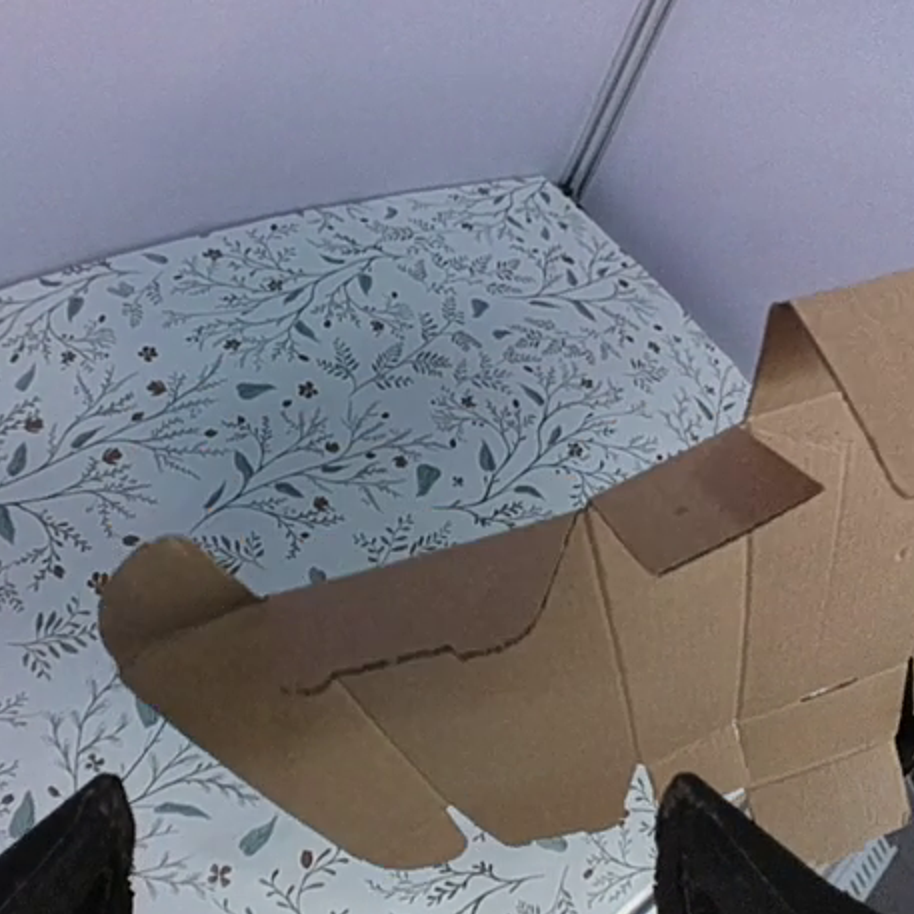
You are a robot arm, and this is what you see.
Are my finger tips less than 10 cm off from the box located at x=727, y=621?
no
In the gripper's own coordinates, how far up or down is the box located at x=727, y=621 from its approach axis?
5.1 cm down
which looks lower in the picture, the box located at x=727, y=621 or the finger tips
the finger tips
